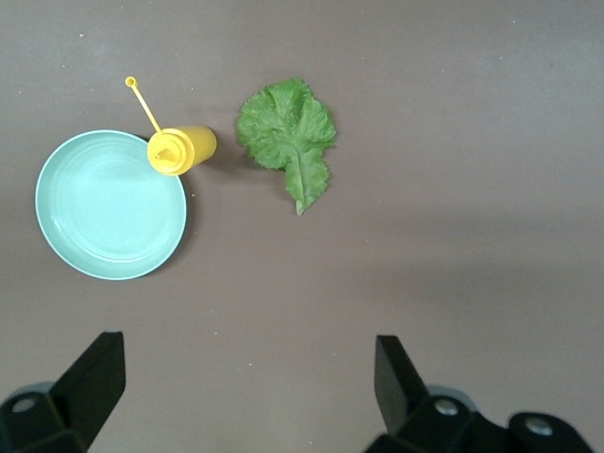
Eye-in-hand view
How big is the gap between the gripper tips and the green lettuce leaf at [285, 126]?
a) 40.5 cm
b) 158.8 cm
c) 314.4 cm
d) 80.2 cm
a
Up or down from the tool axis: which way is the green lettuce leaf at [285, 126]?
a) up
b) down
a
